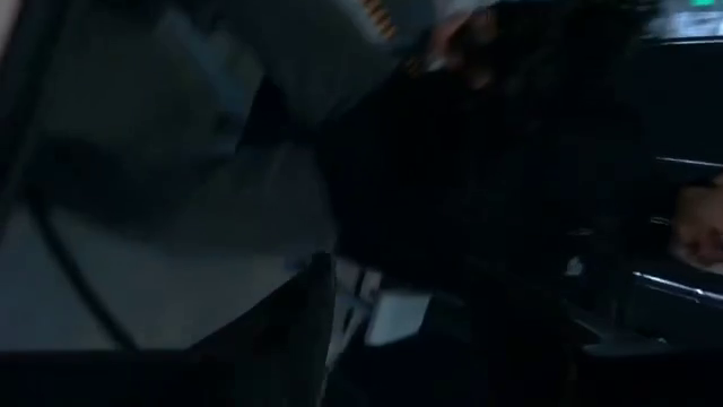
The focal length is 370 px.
- If I'm looking through this camera, how far away is the surface at (530,304)? Roughly is fine.
- It's about 7 centimetres away.
- If I'm looking through this camera, how far away is the surface at (620,352)? Roughly is fine.
- It's about 5 centimetres away.
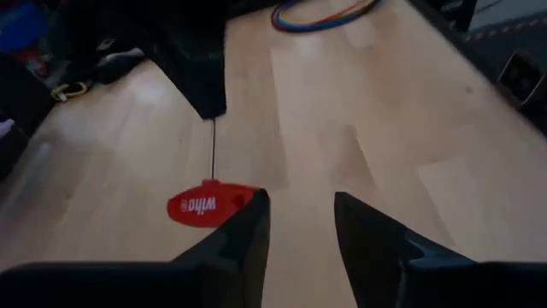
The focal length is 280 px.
- If I'm looking through this camera, how far away is the surface at (296,45)? Roughly is fine.
- It's about 47 centimetres away.
- If I'm looking through this camera, how far away is the surface at (355,178)? Roughly is fine.
- It's about 28 centimetres away.
